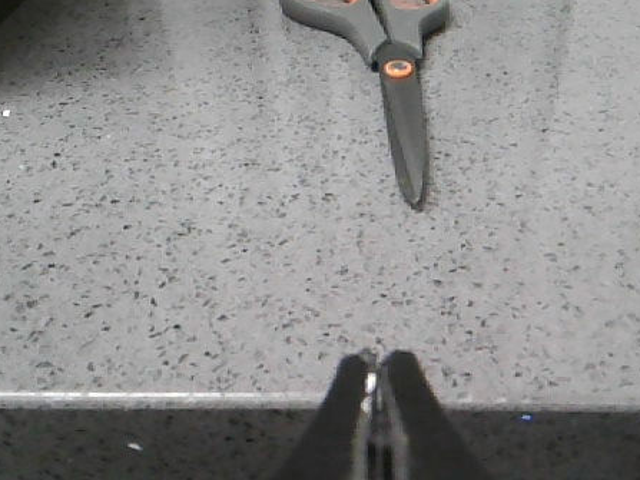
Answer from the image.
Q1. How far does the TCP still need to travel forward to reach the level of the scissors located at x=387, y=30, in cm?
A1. About 22.2 centimeters.

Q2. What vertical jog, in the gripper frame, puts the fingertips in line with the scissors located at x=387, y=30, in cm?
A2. Up 3.7 centimeters.

